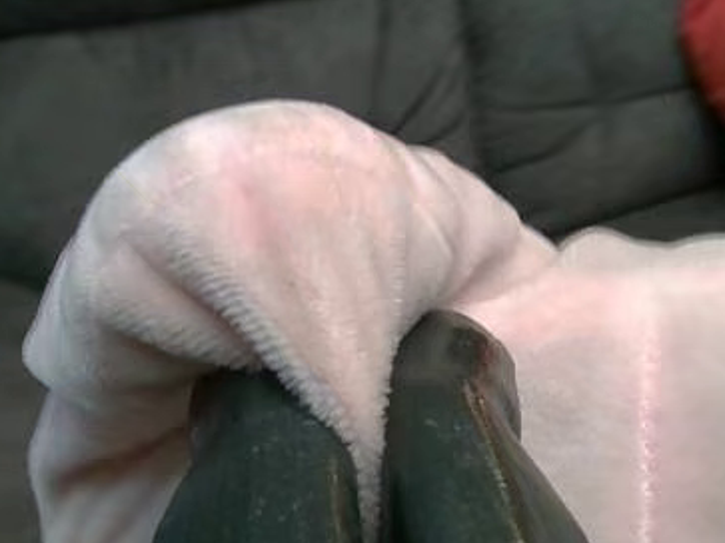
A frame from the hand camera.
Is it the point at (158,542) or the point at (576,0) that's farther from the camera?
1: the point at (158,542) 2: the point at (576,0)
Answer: 2
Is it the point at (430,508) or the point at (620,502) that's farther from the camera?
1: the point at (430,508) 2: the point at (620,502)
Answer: 2
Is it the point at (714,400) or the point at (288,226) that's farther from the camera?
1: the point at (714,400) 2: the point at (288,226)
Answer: 1
